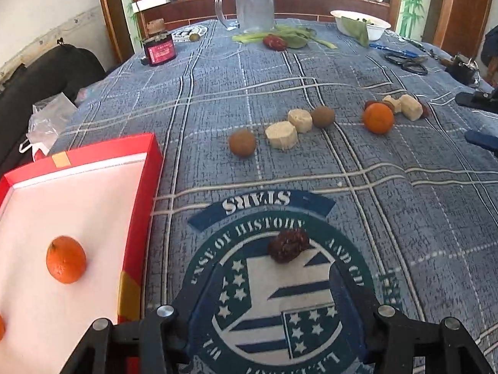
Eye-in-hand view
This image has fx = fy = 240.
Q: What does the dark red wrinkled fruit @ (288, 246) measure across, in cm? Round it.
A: 2 cm.
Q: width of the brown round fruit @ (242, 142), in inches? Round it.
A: 1 in.
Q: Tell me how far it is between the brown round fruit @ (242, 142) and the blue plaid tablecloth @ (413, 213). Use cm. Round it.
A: 15 cm.
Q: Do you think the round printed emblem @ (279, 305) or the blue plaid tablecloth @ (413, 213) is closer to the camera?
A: The round printed emblem.
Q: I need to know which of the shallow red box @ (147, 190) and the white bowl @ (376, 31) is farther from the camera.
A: The white bowl.
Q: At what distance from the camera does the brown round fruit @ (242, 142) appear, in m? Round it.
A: 0.19 m.
